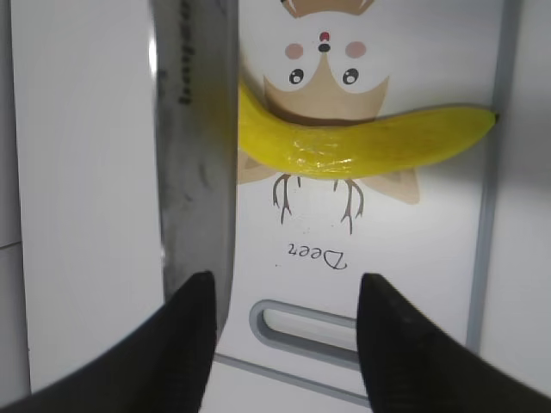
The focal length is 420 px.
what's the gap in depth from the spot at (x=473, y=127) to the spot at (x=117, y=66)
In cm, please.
13.0 cm
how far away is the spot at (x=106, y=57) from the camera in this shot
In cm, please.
37.0 cm
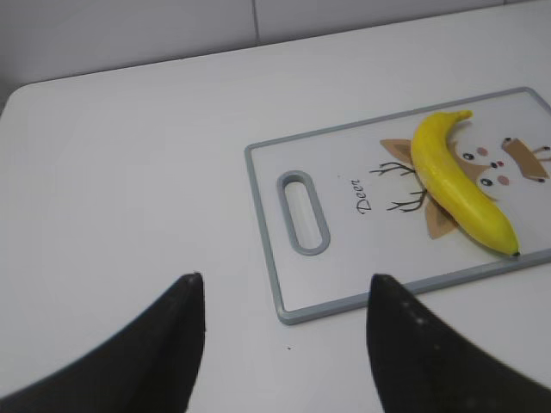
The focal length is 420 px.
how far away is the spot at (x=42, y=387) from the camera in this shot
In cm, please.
6.7 cm
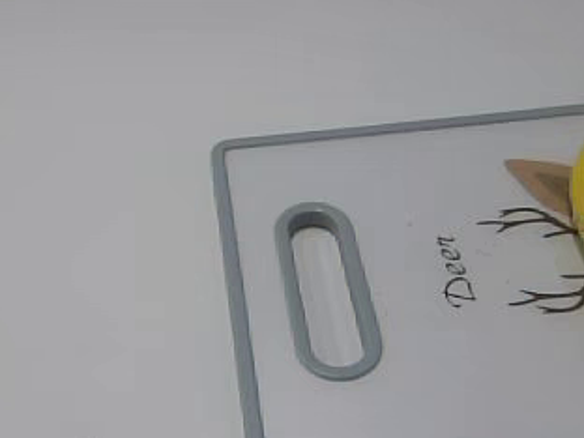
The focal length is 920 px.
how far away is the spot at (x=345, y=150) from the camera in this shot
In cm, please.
51.0 cm
